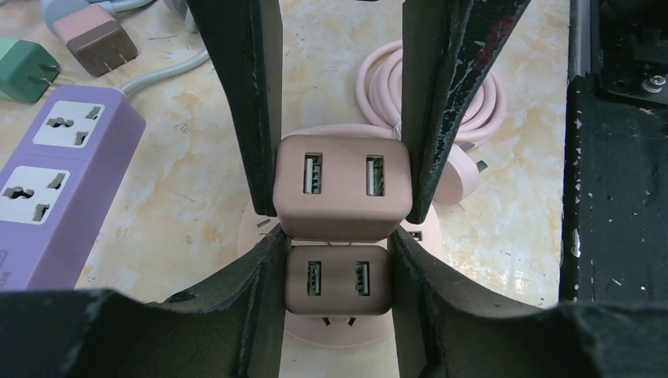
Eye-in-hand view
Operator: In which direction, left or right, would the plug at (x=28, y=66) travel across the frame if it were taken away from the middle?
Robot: Left
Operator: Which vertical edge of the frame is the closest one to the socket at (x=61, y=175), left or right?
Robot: Left
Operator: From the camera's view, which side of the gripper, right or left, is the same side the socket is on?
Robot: Left
